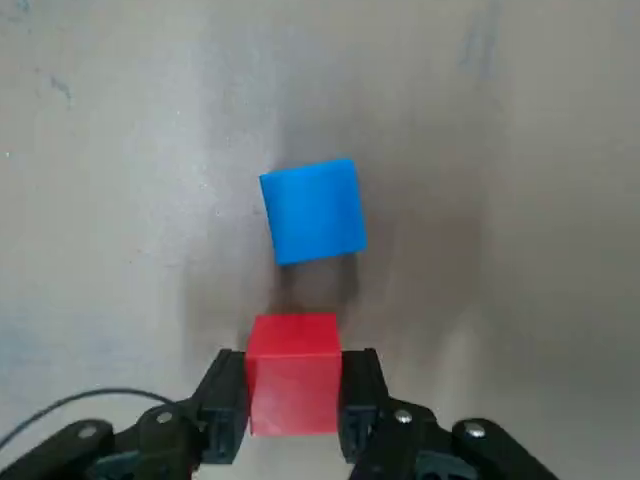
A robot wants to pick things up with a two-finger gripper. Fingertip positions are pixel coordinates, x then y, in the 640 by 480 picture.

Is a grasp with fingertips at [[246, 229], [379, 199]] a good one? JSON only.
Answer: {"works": true}

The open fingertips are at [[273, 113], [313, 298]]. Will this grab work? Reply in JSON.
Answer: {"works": true}

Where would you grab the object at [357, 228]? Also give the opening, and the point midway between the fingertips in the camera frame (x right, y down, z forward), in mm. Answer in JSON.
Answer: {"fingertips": [[246, 218], [377, 194]], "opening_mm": 58, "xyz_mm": [-5, -16, 169]}

